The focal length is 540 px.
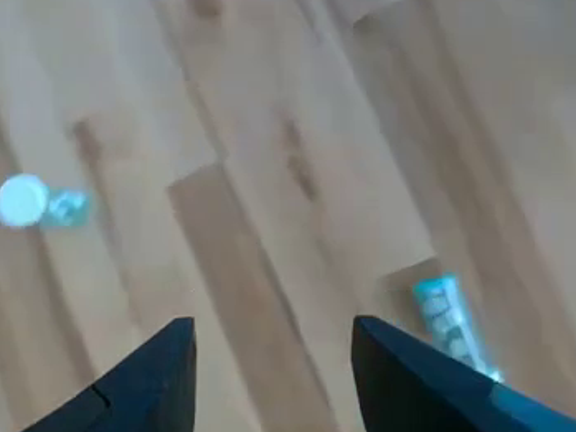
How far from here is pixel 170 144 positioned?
331 millimetres

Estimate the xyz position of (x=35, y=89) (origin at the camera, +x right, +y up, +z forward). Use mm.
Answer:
(-167, 84, 343)

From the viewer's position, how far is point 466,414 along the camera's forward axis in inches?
2.67

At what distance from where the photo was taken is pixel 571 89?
0.312m

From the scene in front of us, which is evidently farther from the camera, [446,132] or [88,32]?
[88,32]

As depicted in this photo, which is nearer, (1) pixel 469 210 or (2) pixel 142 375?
(2) pixel 142 375

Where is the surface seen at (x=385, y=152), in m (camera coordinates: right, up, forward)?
(0.055, 0.036, 0.319)

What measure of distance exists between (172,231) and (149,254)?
0.021 metres

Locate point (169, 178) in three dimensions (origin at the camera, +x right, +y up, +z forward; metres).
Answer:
(-0.075, 0.023, 0.330)

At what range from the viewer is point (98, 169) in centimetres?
33.4

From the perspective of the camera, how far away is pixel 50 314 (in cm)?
33.1

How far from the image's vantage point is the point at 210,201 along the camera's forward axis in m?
0.326

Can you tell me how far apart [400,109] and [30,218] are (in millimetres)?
215

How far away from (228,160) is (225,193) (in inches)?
0.79

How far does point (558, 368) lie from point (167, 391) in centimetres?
28.8

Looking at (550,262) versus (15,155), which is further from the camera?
(15,155)

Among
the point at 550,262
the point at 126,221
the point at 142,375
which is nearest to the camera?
the point at 142,375

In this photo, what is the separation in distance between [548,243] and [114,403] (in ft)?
0.957

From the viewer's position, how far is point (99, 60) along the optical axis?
0.340 metres

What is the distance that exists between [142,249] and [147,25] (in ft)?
0.466

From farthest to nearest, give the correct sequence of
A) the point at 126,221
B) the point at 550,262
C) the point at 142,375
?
1. the point at 126,221
2. the point at 550,262
3. the point at 142,375

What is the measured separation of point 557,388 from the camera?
301mm

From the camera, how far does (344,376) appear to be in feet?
1.022
